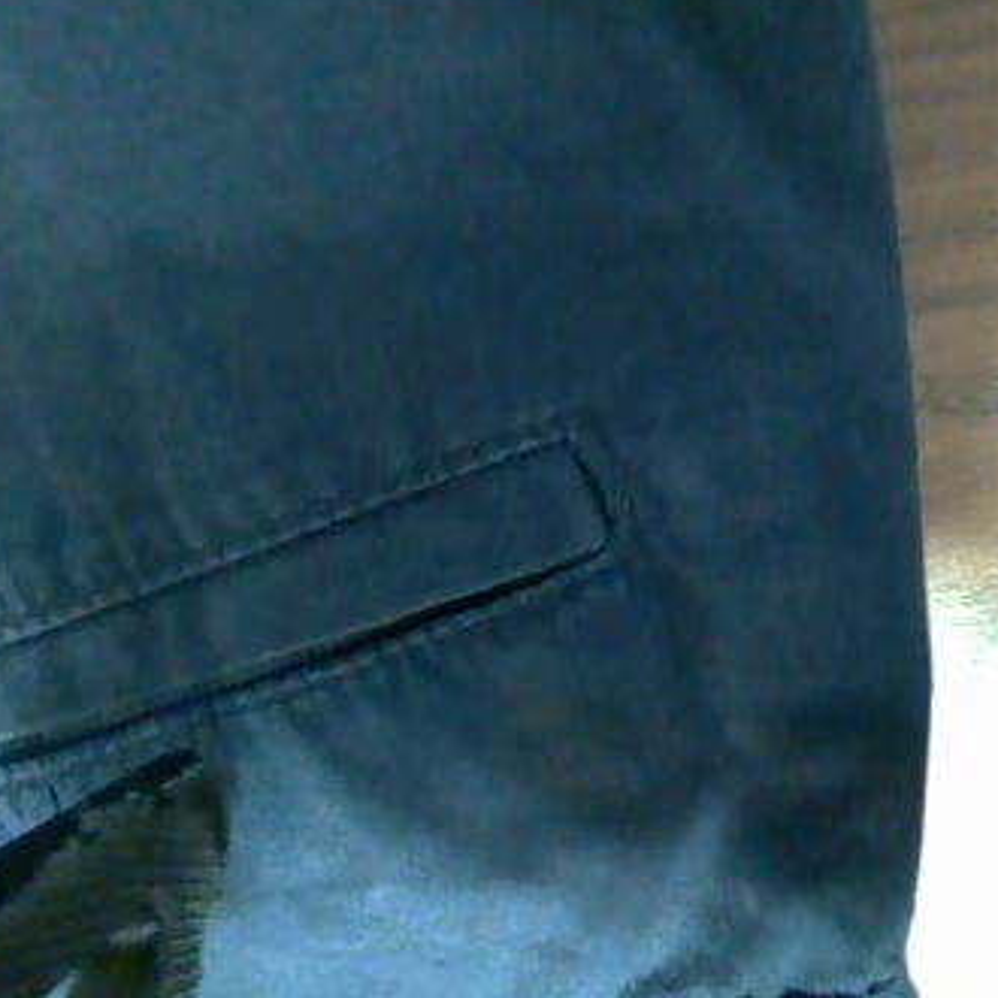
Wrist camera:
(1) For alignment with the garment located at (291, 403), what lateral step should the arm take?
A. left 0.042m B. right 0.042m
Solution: A.
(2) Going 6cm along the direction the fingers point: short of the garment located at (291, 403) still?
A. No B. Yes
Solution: A.
